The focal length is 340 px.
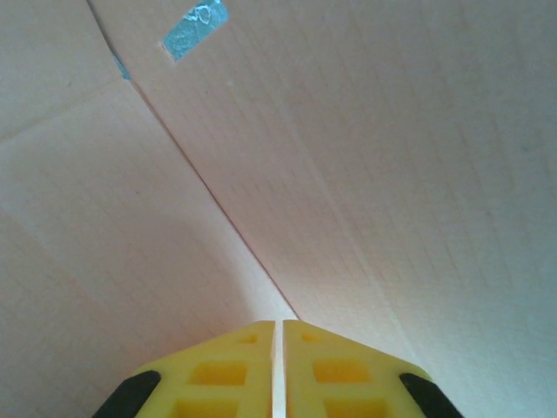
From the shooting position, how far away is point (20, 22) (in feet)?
0.233

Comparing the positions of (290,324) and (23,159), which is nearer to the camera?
(23,159)

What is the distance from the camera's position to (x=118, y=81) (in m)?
0.080

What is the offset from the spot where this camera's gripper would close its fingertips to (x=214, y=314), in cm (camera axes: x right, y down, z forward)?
(-1.8, -0.6, 0.1)

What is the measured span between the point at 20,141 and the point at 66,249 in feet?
0.073

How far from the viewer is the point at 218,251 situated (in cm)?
9.7

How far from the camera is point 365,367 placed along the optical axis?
0.067 meters

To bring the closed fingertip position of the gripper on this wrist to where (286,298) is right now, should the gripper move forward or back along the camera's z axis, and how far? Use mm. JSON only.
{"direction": "forward", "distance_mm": 20}

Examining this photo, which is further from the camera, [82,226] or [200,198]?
[200,198]

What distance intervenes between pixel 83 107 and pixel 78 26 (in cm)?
2.1

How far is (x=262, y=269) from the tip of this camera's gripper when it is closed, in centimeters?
2.3

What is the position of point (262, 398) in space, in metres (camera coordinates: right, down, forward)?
(-0.002, 0.031, 0.056)

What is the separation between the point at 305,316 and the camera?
113 mm

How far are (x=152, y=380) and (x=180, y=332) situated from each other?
0.085ft

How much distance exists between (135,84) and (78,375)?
2.64 inches

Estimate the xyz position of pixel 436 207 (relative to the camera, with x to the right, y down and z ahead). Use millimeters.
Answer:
(29, 0, 61)

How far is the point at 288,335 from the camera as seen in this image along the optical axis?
0.079 m

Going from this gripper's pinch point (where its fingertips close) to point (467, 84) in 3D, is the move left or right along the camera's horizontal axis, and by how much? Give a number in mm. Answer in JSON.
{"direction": "right", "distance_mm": 26}

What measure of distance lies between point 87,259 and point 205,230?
3.1cm

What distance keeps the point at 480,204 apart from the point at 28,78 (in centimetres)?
8.7

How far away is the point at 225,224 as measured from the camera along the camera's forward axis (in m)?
0.099

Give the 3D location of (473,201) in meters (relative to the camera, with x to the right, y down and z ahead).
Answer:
(0.033, -0.001, 0.057)

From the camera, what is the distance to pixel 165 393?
0.058 meters

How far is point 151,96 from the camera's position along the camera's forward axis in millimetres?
86

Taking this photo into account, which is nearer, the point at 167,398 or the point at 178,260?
the point at 167,398
